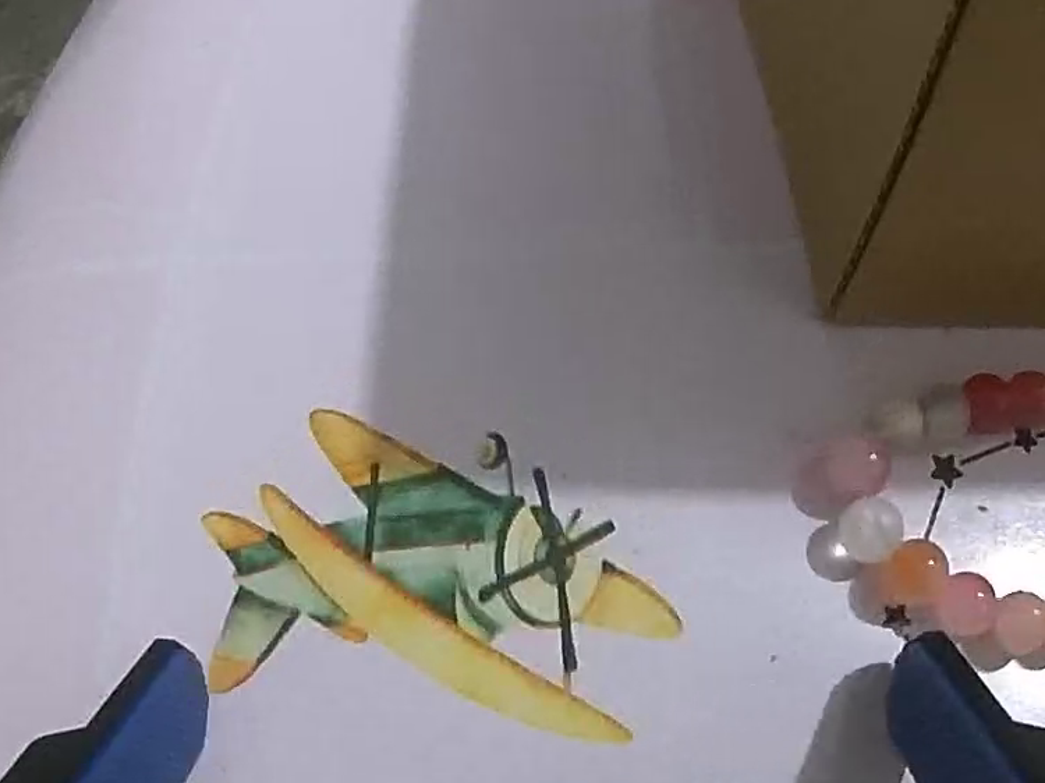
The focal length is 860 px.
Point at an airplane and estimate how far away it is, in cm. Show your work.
Location: (446, 560)
Edge pixels: (217, 544), (668, 602)
Span in pixels = √((668 − 217)² + (602 − 544)²) = 455 px
Actual span ≈ 6.8 cm
Depth = focal length × actual span ÷ span in pixels = 860 × 6.8 ÷ 455 = 12.9 cm
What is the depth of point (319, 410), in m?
0.133
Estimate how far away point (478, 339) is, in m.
0.139
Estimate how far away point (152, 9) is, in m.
0.187
